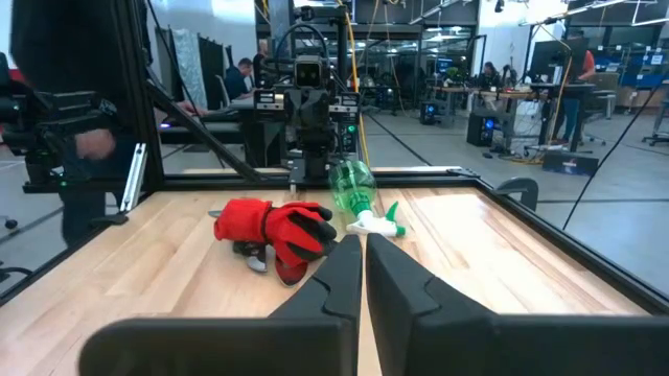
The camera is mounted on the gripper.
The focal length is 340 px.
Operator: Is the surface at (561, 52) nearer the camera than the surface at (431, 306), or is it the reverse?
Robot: surface at (431, 306)
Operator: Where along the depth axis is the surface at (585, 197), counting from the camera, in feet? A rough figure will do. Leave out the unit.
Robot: 10
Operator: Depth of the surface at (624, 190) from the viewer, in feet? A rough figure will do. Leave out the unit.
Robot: 11
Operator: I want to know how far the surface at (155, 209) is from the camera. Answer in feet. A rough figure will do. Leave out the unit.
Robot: 2
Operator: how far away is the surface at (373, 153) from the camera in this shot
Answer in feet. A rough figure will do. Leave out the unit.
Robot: 14
